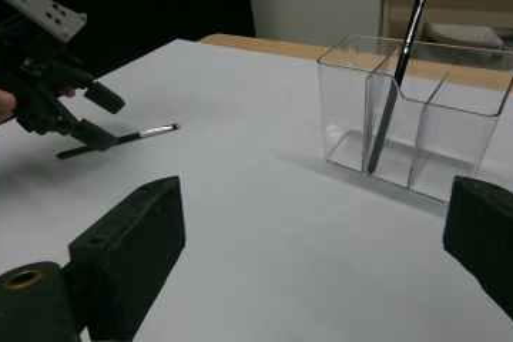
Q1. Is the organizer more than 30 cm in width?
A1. No.

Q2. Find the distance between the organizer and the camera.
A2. 24 cm.

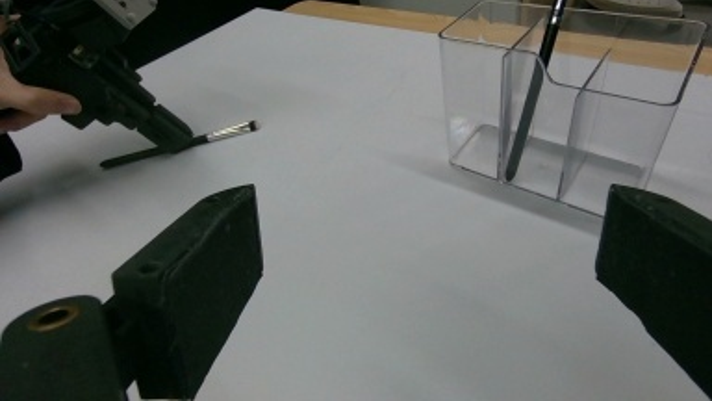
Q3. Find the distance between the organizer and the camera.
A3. 24 cm.

